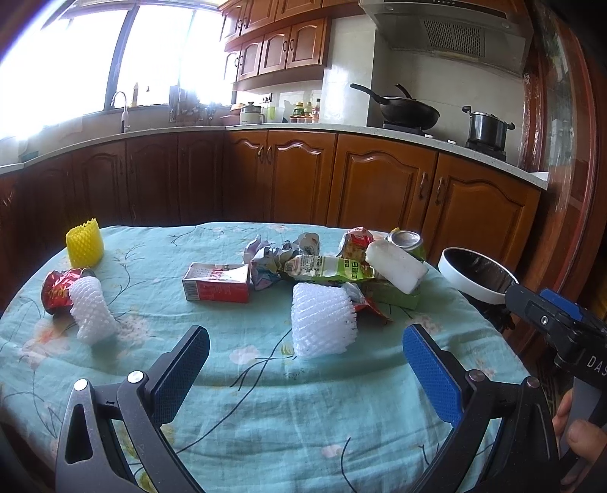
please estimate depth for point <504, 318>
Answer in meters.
Estimated at 0.328 m.
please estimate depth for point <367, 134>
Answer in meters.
Estimated at 0.875 m.
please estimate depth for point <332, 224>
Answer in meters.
Estimated at 1.151 m.
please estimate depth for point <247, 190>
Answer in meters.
Estimated at 1.441 m.
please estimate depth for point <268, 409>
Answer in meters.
Estimated at 0.167 m.
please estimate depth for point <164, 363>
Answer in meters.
Estimated at 0.071 m.
